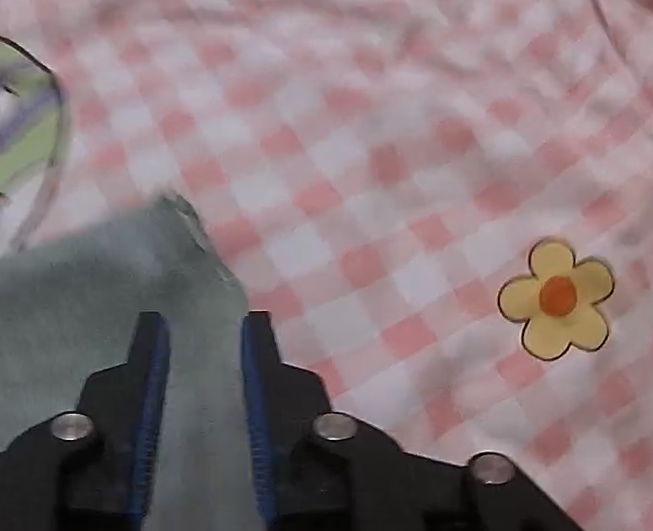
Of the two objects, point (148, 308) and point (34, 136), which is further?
point (34, 136)

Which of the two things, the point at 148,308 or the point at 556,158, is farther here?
the point at 556,158

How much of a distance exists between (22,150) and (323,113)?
0.517ft

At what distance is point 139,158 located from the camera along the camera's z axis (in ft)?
0.75

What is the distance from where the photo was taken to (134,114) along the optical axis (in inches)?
9.48

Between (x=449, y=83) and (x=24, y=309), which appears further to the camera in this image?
(x=449, y=83)

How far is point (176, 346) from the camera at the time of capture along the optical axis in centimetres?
16.1

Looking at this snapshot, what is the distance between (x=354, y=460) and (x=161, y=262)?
4.44 inches

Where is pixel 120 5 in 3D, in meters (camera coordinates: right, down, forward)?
(-0.123, -0.161, 0.275)

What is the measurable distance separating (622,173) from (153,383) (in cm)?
22.9

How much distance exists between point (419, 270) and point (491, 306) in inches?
1.33

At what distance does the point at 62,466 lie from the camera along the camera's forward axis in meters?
0.07

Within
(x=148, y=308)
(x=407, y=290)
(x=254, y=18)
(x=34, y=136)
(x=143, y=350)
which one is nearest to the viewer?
(x=143, y=350)

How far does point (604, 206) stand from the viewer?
0.698 feet

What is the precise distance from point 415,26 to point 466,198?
0.377ft

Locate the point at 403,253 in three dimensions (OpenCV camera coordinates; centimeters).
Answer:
(3.1, -0.4, 21.1)

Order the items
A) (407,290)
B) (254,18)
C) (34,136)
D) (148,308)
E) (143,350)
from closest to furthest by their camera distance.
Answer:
(143,350)
(148,308)
(407,290)
(34,136)
(254,18)

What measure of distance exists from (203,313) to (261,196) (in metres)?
0.07

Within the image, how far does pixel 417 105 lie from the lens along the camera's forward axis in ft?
0.78

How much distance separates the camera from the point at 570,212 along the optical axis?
21.5 centimetres

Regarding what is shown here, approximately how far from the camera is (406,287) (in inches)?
8.04

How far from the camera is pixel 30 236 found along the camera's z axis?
0.688ft

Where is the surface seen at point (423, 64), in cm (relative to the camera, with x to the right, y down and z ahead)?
(5.5, -10.5, 26.2)
